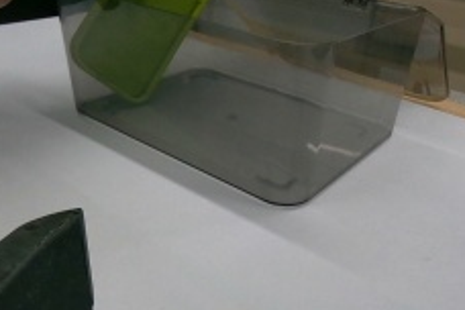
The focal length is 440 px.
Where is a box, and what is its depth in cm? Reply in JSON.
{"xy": [272, 109], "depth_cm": 23.8}
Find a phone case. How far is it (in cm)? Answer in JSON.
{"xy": [139, 19], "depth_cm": 27.2}
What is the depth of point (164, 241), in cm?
23.9
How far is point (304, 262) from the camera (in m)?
0.233
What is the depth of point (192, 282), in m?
0.215
